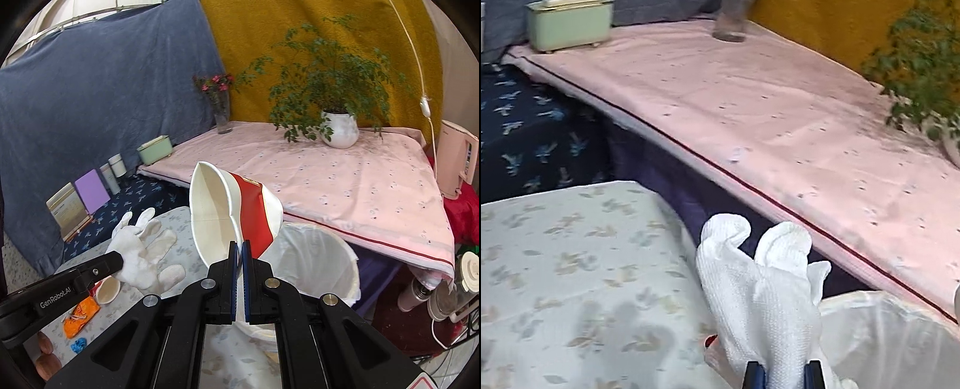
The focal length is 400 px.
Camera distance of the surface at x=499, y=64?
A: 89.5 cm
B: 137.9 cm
A
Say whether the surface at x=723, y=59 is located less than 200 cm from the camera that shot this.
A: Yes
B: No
A
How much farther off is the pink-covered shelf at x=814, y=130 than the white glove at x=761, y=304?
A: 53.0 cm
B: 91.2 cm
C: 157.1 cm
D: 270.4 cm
A
